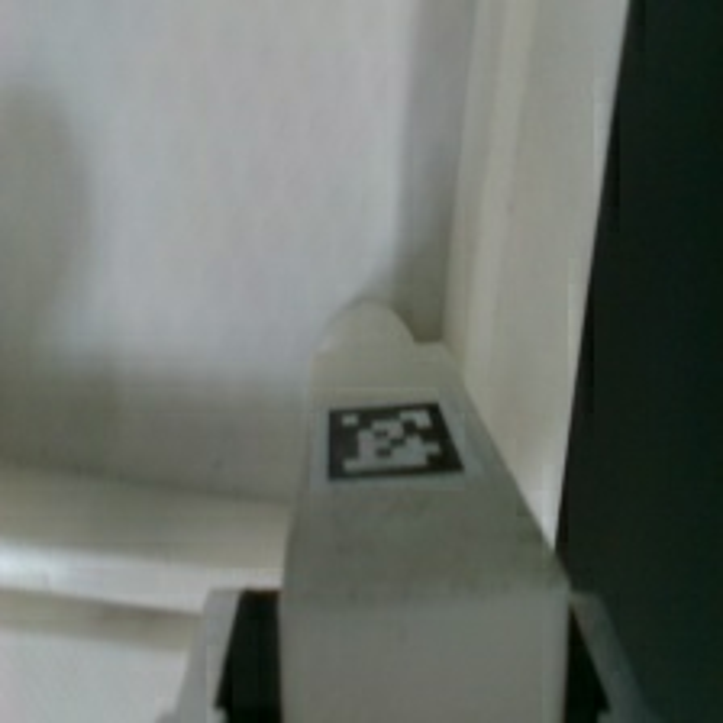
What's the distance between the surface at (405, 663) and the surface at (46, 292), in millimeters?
121mm
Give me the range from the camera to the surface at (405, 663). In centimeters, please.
6.1cm
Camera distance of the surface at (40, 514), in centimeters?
13.0cm
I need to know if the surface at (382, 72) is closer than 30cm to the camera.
Yes
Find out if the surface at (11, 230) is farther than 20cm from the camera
No
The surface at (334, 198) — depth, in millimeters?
139mm
